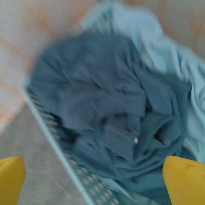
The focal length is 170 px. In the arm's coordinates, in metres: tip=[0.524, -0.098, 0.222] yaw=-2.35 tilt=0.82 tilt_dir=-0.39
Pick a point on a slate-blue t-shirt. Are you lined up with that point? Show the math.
Slate-blue t-shirt: pixel (113, 111)
Going straight down, the gripper lands at: (129, 156)
Error right in the image ≈ -0.019 m
Error up in the image ≈ 0.056 m
Image right, in the arm's axes = (cos(yaw), sin(yaw)) = (cos(-2.35), sin(-2.35)) = (-0.703, -0.711)
Image up, in the arm's axes = (-sin(yaw), cos(yaw)) = (0.711, -0.703)
Move = error right × image right + error up × image up = -0.019 × (-0.703, -0.711) + 0.056 × (0.711, -0.703) = (0.053, -0.026) m
Goal = tip + move = (0.524, -0.098) + (0.053, -0.026) = (0.577, -0.124) m
Length of the move = √(0.053² + (-0.026)²) = 0.059 m
Lined up (within 0.02 m)? 0.059 ≥ 0.02, so no
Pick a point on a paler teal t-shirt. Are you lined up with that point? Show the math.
Paler teal t-shirt: pixel (198, 89)
Going straight down, the gripper lands at: (129, 156)
Error right in the image ≈ 0.082 m
Error up in the image ≈ 0.072 m
Image right, in the arm's axes = (cos(yaw), sin(yaw)) = (cos(-2.35), sin(-2.35)) = (-0.703, -0.711)
Image up, in the arm's axes = (-sin(yaw), cos(yaw)) = (0.711, -0.703)
Move = error right × image right + error up × image up = 0.082 × (-0.703, -0.711) + 0.072 × (0.711, -0.703) = (-0.006, -0.109) m
Goal = tip + move = (0.524, -0.098) + (-0.006, -0.109) = (0.518, -0.207) m
Length of the move = √((-0.006)² + (-0.109)²) = 0.109 m
Lined up (within 0.02 m)? 0.109 ≥ 0.02, so no
